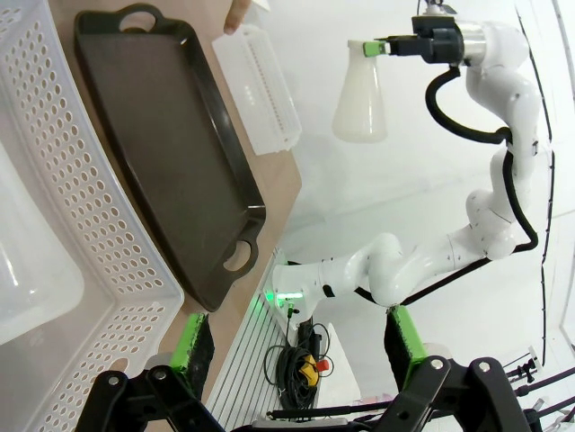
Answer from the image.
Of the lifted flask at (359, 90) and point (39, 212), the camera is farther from the lifted flask at (359, 90).
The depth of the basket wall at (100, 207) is 23 centimeters.
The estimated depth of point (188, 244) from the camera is 41 centimeters.
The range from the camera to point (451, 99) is 121 centimeters.
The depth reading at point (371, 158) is 149 centimeters.
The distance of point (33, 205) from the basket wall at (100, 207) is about 6 centimeters.
